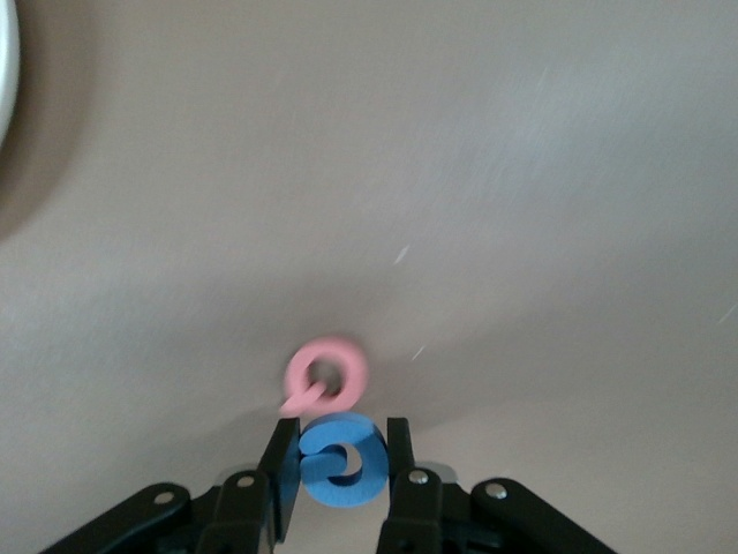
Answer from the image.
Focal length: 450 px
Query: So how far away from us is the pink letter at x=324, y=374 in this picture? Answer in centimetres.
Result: 19.3 cm.
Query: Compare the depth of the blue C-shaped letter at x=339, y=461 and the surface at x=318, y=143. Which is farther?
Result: The surface at x=318, y=143.
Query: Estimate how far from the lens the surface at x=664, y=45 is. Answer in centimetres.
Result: 18.7 cm.
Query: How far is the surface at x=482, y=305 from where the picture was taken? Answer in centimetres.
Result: 19.3 cm.
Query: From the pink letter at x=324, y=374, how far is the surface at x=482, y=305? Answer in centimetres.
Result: 7.4 cm.
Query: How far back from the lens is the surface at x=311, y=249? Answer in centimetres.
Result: 18.9 cm.
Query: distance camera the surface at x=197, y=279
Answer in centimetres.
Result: 18.9 cm.
